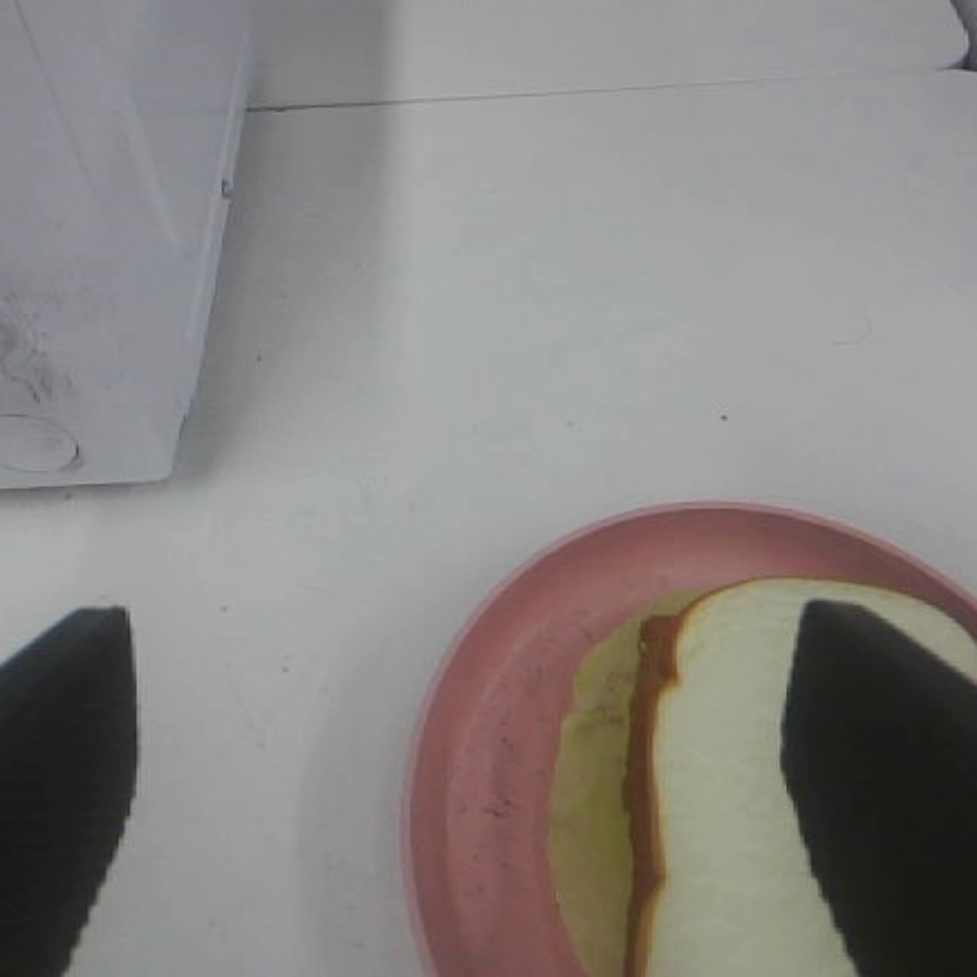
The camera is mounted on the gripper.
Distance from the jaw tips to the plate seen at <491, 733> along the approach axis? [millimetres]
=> 203
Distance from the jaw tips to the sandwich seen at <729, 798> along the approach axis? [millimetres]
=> 147
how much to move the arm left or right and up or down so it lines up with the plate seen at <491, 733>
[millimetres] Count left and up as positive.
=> (-15, -162)
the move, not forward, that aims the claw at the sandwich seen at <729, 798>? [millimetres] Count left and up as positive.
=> (-77, -141)
